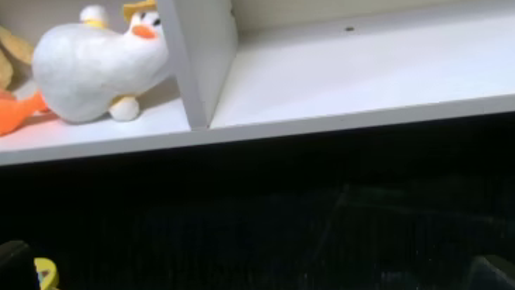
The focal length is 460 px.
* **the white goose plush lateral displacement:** 0.121m to the left
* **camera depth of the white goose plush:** 0.336m
